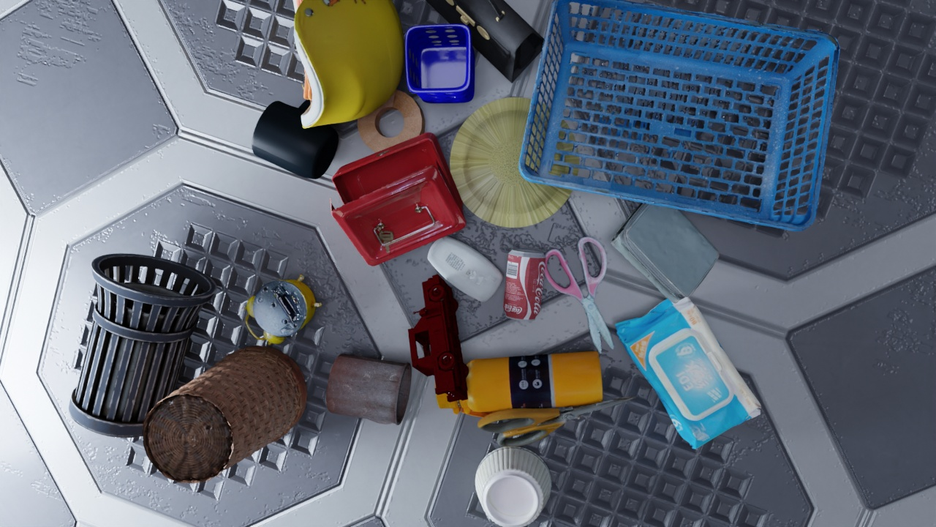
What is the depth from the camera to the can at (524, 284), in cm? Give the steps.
Opposite edges: (527, 251), (522, 320)
Actual span parallel to the image plane ≈ 9.8 cm
Span in the image = √((527 − 522)² + (320 − 251)²) = 69 px
Focal length ≈ 670 px
Distance from the camera = focal length × actual span / span in the image = 670 × 9.8 / 69 = 95.2 cm
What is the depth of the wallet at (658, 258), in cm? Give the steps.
Opposite edges: (632, 215), (702, 282)
Actual span parallel to the image plane ≈ 13.2 cm
Span in the image = √((702 − 632)² + (282 − 215)²) = 97 px
Distance from the camera = focal length × actual span / span in the image = 670 × 13.2 / 97 = 91.2 cm
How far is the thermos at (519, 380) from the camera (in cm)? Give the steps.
Opposite edges: (436, 395), (602, 382)
Actual span parallel to the image plane ≈ 23.8 cm
Span in the image = √((602 − 436)² + (395 − 382)²) = 167 px
Distance from the camera = focal length × actual span / span in the image = 670 × 23.8 / 167 = 95.5 cm
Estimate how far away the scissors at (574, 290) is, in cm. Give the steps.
Opposite edges: (590, 237), (599, 353)
Actual span parallel to the image plane ≈ 16.8 cm
Span in the image = √((599 − 590)² + (353 − 237)²) = 116 px
Distance from the camera = focal length × actual span / span in the image = 670 × 16.8 / 116 = 97.0 cm
